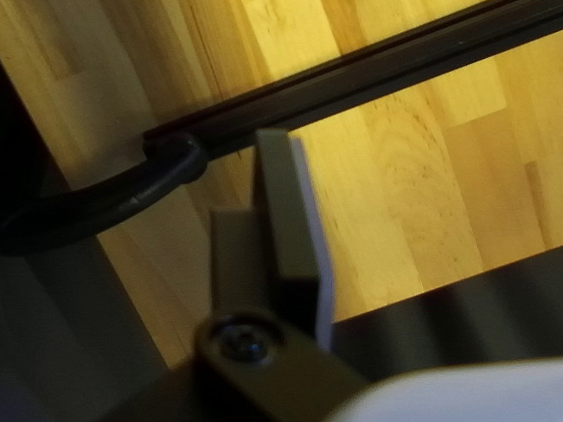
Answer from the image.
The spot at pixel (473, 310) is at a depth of 21.3 inches.
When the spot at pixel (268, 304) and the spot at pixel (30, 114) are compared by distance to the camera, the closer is the spot at pixel (268, 304).
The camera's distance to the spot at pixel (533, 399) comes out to 3.1 inches.
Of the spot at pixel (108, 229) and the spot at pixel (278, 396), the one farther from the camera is the spot at pixel (108, 229).
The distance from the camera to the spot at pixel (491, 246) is 20.6 inches.
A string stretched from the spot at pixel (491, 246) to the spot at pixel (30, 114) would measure 10.2 inches.
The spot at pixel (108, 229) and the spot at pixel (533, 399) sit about 16.6 inches from each other.
